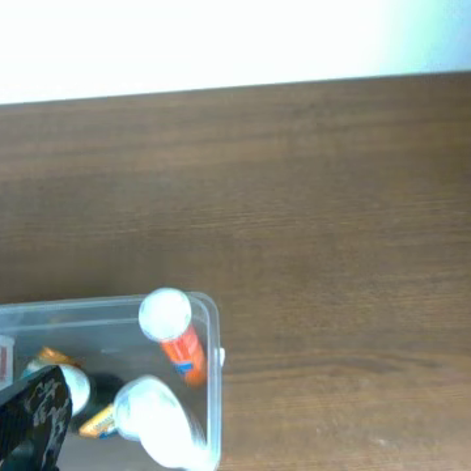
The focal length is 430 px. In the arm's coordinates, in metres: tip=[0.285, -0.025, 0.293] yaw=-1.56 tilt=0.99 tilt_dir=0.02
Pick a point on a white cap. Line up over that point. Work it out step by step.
White cap: at (165, 305)
Going straight down, the gripper lands at: (277, 468)
Offset right in the picture ~ -0.073 m
Offset up in the picture ~ 0.088 m
Picture right, in the arm's axes = (cos(yaw), sin(yaw)) = (cos(-1.56), sin(-1.56)) = (0.011, -1.000)
Picture up, in the arm's axes = (-sin(yaw), cos(yaw)) = (1.000, 0.011)
Move = offset right * picture right + offset up * picture up = -0.073 * (0.011, -1.000) + 0.088 * (1.000, 0.011) = (0.087, 0.074) m
Goal = tip + move = (0.285, -0.025) + (0.087, 0.074) = (0.372, 0.049) m
Length of the move = sqrt(0.087**2 + 0.074**2) = 0.114 m
Lined up to begin with (within 0.02 m)? 0.114 >= 0.02, so no
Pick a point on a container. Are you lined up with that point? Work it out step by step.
Container: at (87, 327)
Going straight down, the gripper lands at: (277, 468)
Offset right in the picture ~ -0.162 m
Offset up in the picture ~ 0.102 m
Picture right, in the arm's axes = (cos(yaw), sin(yaw)) = (cos(-1.56), sin(-1.56)) = (0.011, -1.000)
Picture up, in the arm's axes = (-sin(yaw), cos(yaw)) = (1.000, 0.011)
Move = offset right * picture right + offset up * picture up = -0.162 * (0.011, -1.000) + 0.102 * (1.000, 0.011) = (0.100, 0.163) m
Goal = tip + move = (0.285, -0.025) + (0.100, 0.163) = (0.385, 0.138) m
Length of the move = sqrt(0.100**2 + 0.163**2) = 0.191 m
Lined up (within 0.02 m)? 0.191 >= 0.02, so no
